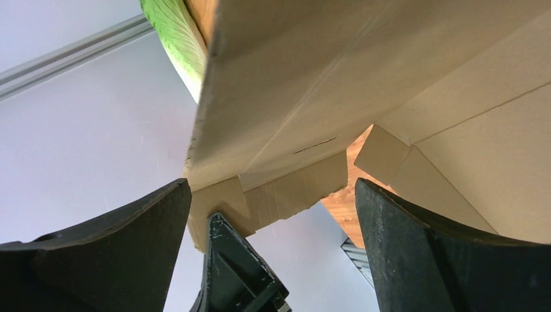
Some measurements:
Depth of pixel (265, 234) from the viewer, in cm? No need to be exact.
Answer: 65 cm
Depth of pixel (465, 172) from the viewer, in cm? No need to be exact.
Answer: 34 cm
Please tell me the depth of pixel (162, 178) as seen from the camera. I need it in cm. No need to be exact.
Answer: 60 cm
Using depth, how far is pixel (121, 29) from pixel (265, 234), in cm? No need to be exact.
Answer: 56 cm
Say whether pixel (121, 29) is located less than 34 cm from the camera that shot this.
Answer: no
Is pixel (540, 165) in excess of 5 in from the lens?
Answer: yes
